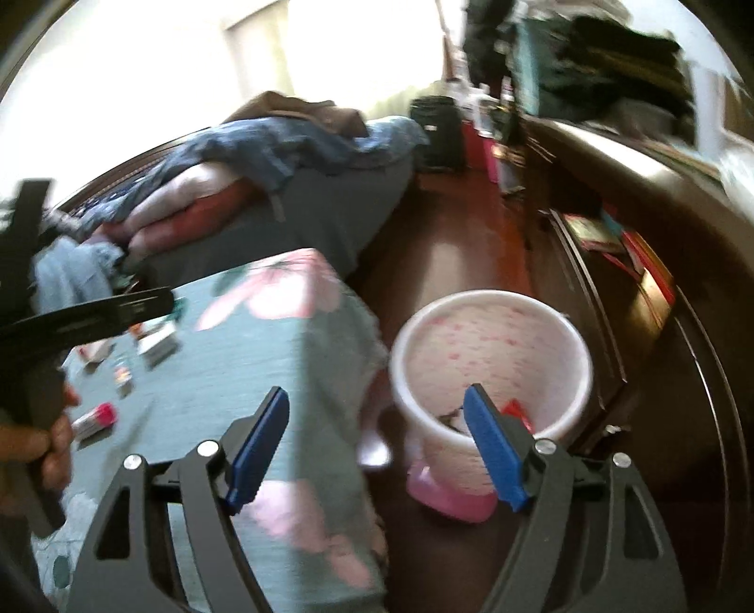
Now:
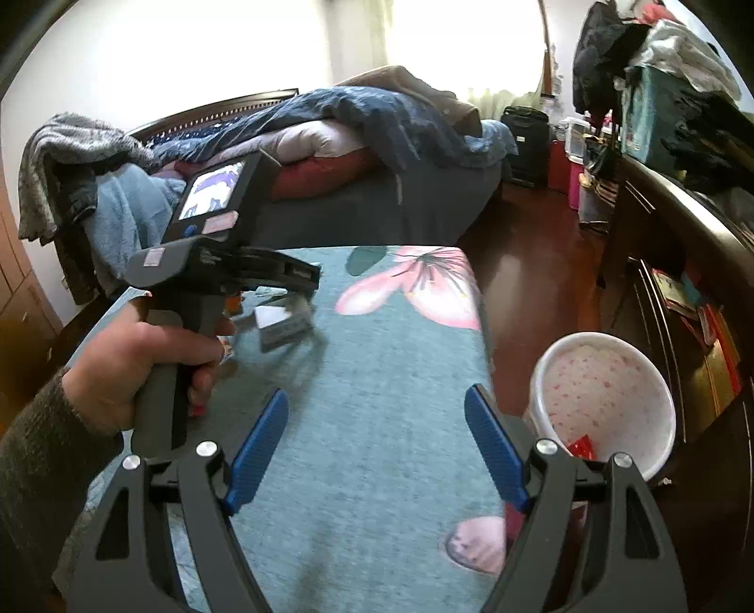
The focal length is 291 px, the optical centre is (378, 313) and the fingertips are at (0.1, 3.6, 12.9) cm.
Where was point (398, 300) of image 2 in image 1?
[243, 307]
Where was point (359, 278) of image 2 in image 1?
[218, 297]
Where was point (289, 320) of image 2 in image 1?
[160, 343]
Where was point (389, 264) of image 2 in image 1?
[243, 279]
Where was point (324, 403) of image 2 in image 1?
[177, 400]
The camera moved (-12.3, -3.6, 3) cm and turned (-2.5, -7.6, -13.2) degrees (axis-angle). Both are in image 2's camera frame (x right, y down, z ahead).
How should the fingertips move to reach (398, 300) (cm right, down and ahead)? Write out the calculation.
Match in image 1: (243, 307)
Lens distortion: too large to triangulate
Estimated depth ≈ 28.4 cm
Right of the camera = (x - centre x) · depth / focal length = (398 - 378) · 28.4 / 291 = 2.0 cm
Down from the camera = (y - centre y) · depth / focal length = (300 - 313) · 28.4 / 291 = -1.3 cm
Offset = (right, down, depth) - fingertips = (2.0, -1.3, 28.4) - (0.1, 3.6, 12.9) = (1.9, -4.9, 15.5) cm
Would the fingertips close on that exact spot? no
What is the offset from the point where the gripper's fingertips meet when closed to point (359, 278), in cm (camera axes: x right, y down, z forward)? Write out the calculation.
Match in image 1: (218, 297)
Lens distortion: too large to triangulate
Estimated depth ≈ 32.2 cm
Right of the camera = (x - centre x) · depth / focal length = (359 - 378) · 32.2 / 291 = -2.1 cm
Down from the camera = (y - centre y) · depth / focal length = (278 - 313) · 32.2 / 291 = -3.9 cm
Offset = (right, down, depth) - fingertips = (-2.1, -3.9, 32.2) - (0.1, 3.6, 12.9) = (-2.2, -7.5, 19.3) cm
Would the fingertips close on that exact spot? no
